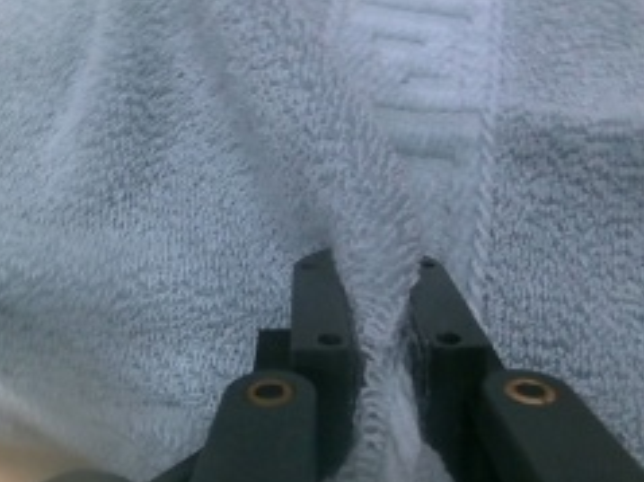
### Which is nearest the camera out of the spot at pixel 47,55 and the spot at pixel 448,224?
the spot at pixel 448,224

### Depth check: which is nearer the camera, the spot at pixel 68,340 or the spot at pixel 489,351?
the spot at pixel 489,351

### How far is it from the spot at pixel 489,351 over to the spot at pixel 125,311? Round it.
6 cm

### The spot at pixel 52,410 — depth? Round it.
9 cm

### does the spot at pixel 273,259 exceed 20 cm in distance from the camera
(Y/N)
N

